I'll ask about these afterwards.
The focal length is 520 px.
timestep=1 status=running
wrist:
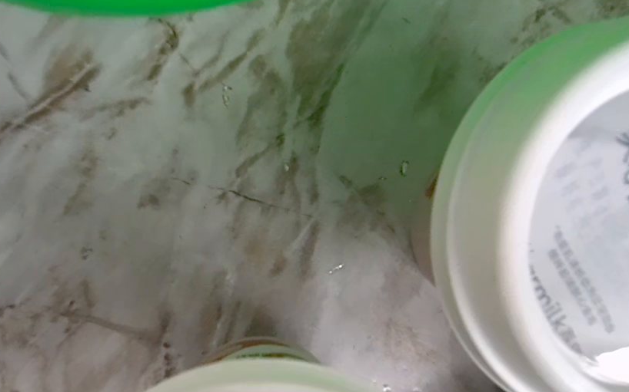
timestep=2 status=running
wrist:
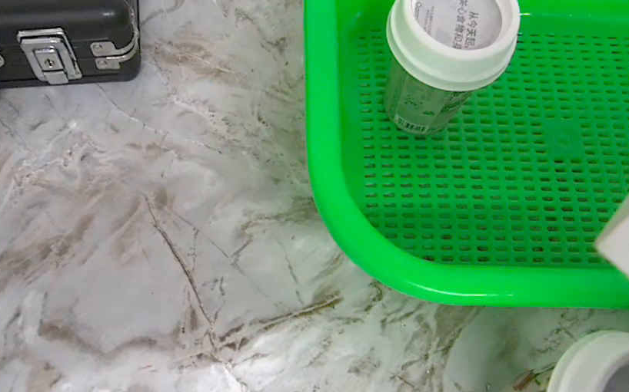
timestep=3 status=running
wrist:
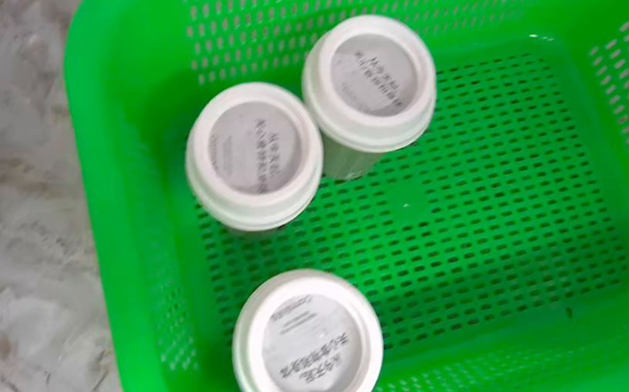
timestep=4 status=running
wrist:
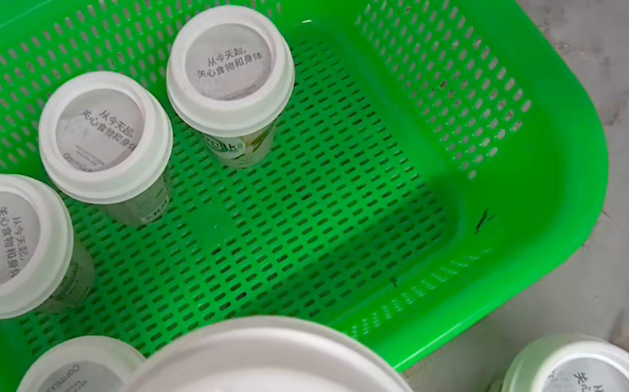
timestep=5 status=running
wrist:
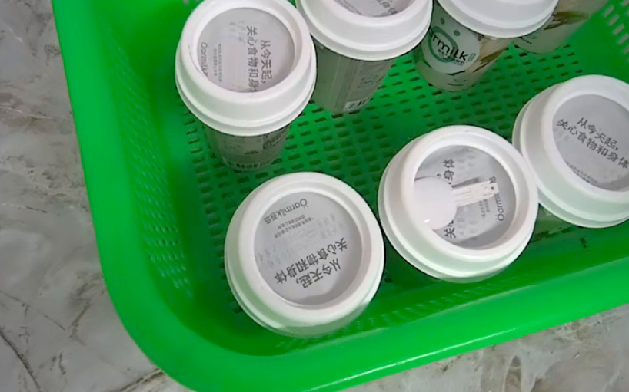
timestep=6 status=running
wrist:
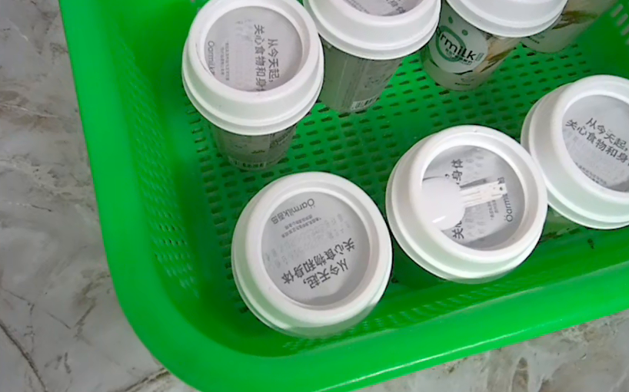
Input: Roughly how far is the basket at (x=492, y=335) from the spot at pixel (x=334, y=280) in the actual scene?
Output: 7 centimeters.
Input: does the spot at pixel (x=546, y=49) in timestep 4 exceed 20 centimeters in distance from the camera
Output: Yes.
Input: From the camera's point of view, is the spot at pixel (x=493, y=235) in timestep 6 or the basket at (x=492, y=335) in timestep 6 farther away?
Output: The spot at pixel (x=493, y=235) in timestep 6.
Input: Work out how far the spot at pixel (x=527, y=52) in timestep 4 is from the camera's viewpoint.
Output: 28 centimeters.
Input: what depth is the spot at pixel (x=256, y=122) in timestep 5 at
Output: 25 centimeters.
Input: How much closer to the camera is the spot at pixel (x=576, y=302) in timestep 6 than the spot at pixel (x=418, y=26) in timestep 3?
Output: 15 centimeters.
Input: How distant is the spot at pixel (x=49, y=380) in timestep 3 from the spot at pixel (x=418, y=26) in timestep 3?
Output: 32 centimeters.
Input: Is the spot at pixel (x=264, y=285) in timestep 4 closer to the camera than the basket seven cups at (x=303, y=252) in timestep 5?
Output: No.
